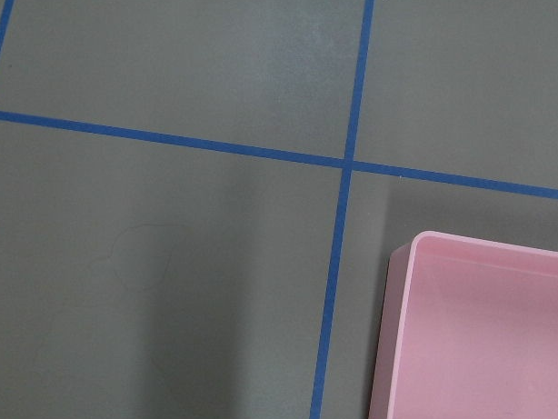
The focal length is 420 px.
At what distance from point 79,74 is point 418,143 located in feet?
1.229

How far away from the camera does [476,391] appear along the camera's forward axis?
40.8 cm

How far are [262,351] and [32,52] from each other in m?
0.409

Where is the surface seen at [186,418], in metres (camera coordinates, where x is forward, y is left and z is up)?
(0.412, 0.091, -0.205)

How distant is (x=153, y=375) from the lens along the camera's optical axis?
418mm

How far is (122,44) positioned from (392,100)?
302 mm

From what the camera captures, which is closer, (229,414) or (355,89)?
(229,414)

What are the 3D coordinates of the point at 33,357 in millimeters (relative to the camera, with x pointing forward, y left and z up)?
(422, 247, -149)

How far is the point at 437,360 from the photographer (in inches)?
16.25

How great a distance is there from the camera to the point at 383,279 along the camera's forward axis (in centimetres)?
42.7

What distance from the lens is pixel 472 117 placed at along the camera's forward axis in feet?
1.472

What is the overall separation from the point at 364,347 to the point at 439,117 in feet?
0.831

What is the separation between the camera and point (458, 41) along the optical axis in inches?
18.12

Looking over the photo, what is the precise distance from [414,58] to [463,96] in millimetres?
67

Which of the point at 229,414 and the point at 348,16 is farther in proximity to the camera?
the point at 348,16

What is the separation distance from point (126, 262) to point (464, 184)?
1.183 ft

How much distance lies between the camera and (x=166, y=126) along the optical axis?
1.483 feet

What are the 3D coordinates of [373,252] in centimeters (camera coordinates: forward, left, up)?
(43.1, -9.8, -4.4)

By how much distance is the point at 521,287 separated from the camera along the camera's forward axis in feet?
1.379

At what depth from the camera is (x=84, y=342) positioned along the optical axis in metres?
0.423
